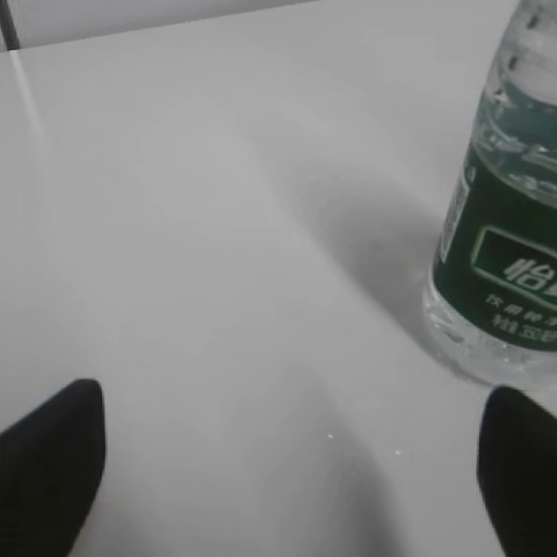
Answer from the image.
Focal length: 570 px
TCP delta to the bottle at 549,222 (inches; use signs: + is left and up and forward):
[-2.3, 1.3, 1.2]
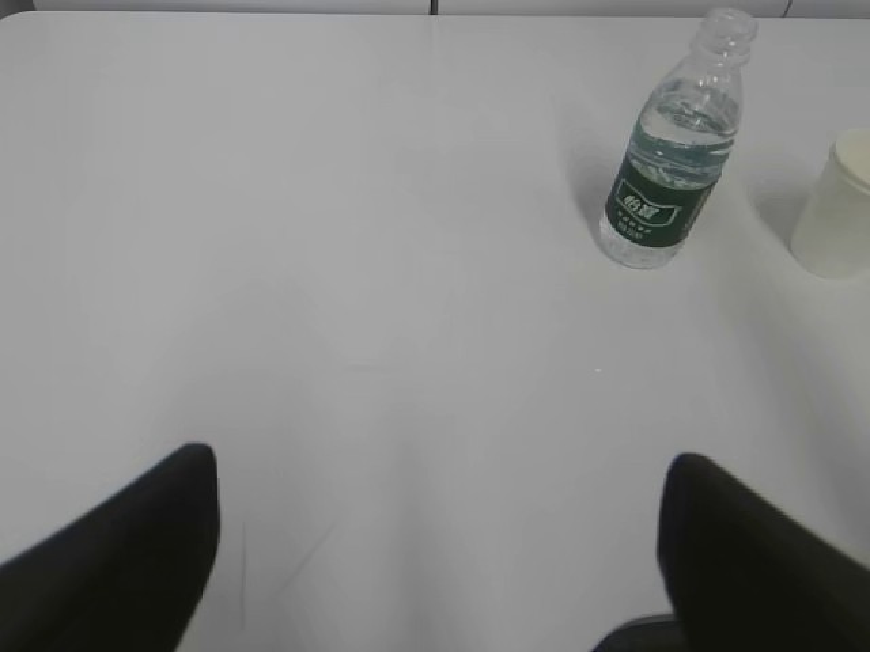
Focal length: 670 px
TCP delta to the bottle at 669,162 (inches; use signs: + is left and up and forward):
[-4.8, 0.7, 10.5]
